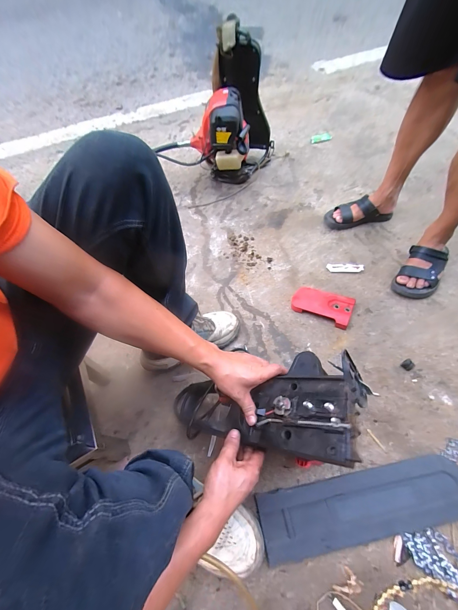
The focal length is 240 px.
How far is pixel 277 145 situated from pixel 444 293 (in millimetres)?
1030

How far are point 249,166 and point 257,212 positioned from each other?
301mm

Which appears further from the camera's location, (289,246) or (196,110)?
(196,110)

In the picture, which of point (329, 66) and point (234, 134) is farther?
point (329, 66)

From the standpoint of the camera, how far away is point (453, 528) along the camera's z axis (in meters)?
0.436

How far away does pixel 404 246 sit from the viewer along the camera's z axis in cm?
83.9

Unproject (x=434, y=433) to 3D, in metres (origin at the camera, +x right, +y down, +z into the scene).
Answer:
(0.441, 0.277, 0.516)

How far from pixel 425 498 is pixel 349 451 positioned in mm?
289

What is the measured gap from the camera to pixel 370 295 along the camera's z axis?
73.7cm

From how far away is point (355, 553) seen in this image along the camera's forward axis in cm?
43.4

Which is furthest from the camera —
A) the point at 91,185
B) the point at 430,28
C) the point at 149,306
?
the point at 430,28

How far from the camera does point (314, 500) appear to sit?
0.467 m

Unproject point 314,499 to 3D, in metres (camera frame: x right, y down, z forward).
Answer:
(0.167, 0.378, 0.468)

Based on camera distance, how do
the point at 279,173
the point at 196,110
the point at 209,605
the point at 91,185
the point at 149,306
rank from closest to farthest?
the point at 91,185 < the point at 149,306 < the point at 209,605 < the point at 279,173 < the point at 196,110

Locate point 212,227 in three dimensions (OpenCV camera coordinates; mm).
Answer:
(-69, -320, 993)

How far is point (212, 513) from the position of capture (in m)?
0.320

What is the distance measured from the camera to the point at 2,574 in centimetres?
10.5

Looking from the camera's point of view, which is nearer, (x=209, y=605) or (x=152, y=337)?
(x=152, y=337)

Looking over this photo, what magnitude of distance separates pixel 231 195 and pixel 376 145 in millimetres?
753

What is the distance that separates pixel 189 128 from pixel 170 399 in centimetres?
160.3

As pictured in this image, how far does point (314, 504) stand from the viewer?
1.518 feet

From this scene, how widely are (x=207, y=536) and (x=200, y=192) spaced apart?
116.0 cm

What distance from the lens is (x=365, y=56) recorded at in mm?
1546
